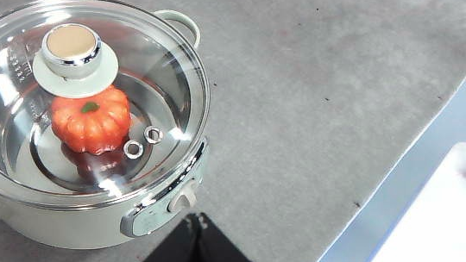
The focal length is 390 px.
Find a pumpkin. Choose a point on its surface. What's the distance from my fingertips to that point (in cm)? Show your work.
Where the fingertips would meet: at (195, 226), depth ≈ 13.3 cm
Pumpkin: at (92, 124), depth ≈ 38.2 cm
Forward = object depth - fingertip depth = 38.2 - 13.3 = 24.9 cm
Right of the fingertips ≈ -10.1 cm
Down from the fingertips ≈ -4.9 cm
Straight-line distance = √(forward² + right² + down²) = √(24.9² + (-10.1)² + (-4.9)²) = 27.3 cm
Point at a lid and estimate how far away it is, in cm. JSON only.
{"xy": [28, 99], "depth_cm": 43.7}
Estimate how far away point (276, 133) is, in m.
0.535
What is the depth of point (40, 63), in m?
0.335
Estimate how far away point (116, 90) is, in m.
0.391
